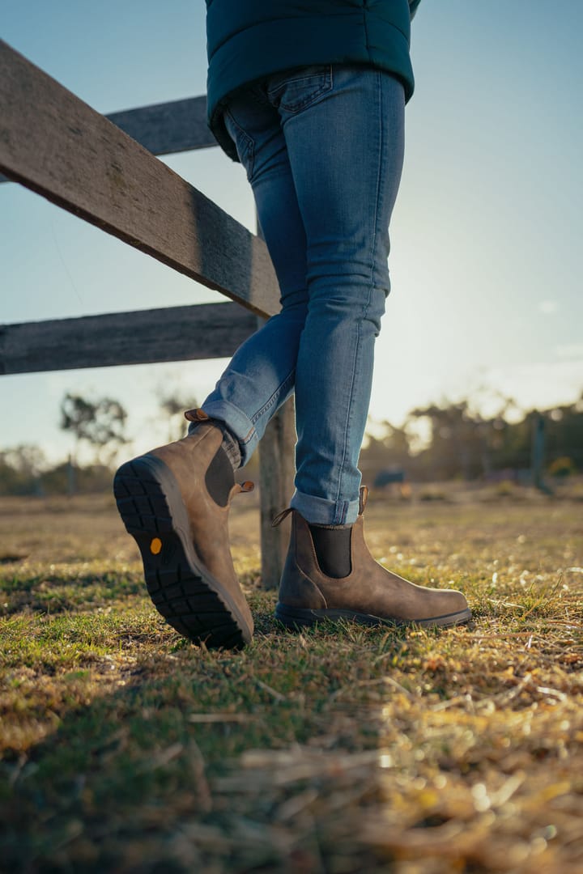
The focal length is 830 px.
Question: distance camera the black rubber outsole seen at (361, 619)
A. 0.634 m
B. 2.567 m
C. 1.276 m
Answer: C

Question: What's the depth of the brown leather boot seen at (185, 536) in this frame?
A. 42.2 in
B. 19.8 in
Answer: A

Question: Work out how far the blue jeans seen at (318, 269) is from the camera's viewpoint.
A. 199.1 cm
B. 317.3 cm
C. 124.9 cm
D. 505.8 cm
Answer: C

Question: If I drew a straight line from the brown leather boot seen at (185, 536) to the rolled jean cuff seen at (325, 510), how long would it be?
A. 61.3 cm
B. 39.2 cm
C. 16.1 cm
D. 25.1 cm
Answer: D

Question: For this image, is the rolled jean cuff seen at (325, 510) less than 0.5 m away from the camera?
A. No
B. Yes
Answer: A

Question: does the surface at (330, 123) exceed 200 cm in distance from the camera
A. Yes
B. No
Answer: B

